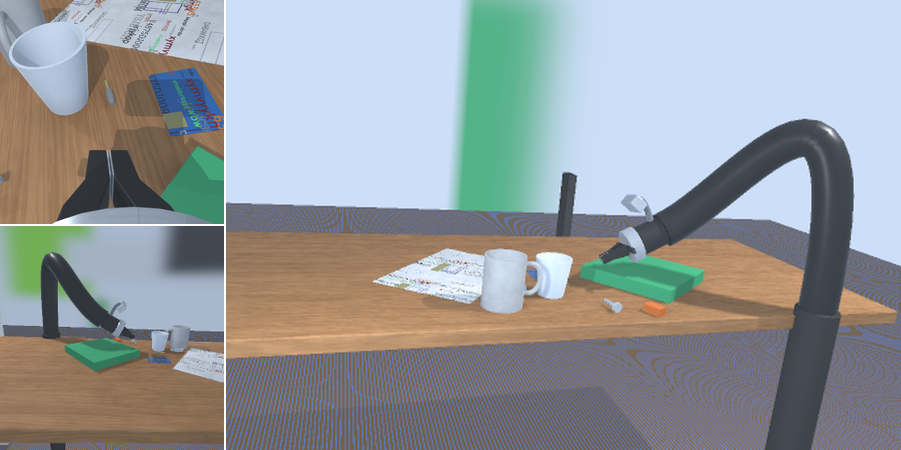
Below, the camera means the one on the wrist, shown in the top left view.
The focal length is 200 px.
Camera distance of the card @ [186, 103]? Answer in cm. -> The camera is 21.9 cm from the card @ [186, 103].
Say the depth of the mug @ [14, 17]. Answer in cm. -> The camera is 22.4 cm from the mug @ [14, 17].
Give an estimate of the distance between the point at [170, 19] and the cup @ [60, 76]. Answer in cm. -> 22.9 cm or so.
